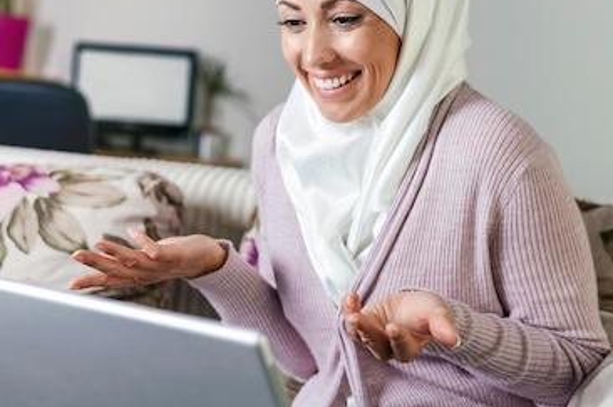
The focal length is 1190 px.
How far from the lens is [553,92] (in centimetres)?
426

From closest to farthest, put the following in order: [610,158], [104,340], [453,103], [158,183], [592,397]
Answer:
1. [104,340]
2. [592,397]
3. [453,103]
4. [158,183]
5. [610,158]

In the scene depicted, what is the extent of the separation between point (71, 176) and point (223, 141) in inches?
124

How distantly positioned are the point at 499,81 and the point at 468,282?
3106 millimetres

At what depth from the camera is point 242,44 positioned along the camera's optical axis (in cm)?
482

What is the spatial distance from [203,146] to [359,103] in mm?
3360

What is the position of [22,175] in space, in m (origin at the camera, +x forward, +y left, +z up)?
(1.69, 0.41, 0.04)

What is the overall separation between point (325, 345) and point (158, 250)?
267mm

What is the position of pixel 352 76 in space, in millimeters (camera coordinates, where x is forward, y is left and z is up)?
(1418, -55, 152)

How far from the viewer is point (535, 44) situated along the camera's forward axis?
4276 millimetres

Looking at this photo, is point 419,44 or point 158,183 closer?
point 419,44

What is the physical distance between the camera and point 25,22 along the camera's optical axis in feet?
16.7

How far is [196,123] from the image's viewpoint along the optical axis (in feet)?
16.2

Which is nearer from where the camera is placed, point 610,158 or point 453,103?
point 453,103

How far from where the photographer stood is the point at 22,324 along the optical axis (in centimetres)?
100

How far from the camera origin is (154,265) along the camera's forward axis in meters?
1.33

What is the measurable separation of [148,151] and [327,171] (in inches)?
133

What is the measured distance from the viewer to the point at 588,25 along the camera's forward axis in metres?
4.19

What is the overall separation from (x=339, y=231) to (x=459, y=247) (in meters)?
0.18

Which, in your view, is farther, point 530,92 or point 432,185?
point 530,92

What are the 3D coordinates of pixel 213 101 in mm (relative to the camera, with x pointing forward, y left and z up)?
(4905, 385, 423)

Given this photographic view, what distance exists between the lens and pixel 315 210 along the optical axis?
1.47 m

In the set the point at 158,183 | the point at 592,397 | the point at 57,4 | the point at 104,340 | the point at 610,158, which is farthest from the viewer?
the point at 57,4
